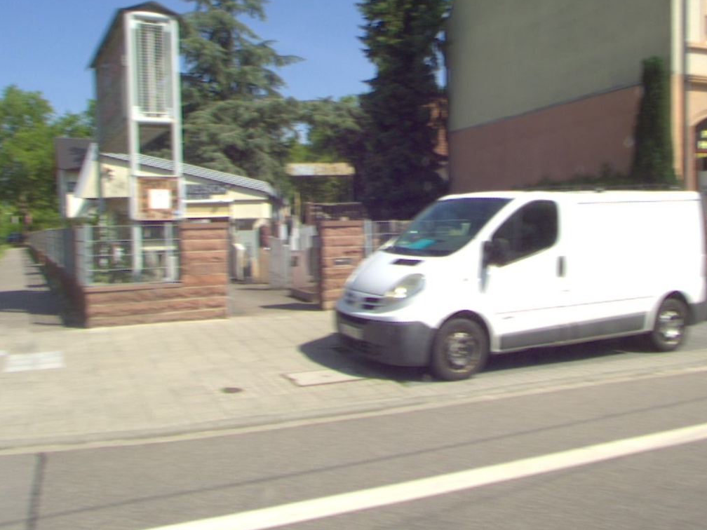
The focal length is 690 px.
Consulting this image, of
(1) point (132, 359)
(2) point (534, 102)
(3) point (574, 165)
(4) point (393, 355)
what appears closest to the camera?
(4) point (393, 355)

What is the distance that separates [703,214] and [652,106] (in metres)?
10.5

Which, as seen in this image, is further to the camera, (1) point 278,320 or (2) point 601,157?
(2) point 601,157

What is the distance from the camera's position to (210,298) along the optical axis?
10484 millimetres

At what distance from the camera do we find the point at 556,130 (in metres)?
23.0

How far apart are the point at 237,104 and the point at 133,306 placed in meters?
53.9

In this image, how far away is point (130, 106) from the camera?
10.4m

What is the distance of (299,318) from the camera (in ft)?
33.3

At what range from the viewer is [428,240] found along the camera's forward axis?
7.69 metres

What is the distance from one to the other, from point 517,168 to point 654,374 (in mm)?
18705

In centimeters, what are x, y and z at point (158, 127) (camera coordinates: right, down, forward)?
(-314, -214, 1114)

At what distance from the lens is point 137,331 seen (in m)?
9.15

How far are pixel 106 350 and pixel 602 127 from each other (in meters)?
17.4

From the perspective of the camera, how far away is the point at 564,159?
74.3 ft

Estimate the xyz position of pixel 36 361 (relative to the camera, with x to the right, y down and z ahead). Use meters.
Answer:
(-3.41, 1.00, 7.53)

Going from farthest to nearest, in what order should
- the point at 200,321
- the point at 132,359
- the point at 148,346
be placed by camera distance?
the point at 200,321, the point at 148,346, the point at 132,359

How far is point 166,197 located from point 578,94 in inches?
619

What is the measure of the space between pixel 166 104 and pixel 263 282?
18.6 ft

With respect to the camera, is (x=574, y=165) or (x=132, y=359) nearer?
(x=132, y=359)

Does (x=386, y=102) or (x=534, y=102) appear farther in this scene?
(x=386, y=102)

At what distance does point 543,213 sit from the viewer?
8.03 meters

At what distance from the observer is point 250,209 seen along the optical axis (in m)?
25.9

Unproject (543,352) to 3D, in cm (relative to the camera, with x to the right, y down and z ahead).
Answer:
(231, 103, 835)
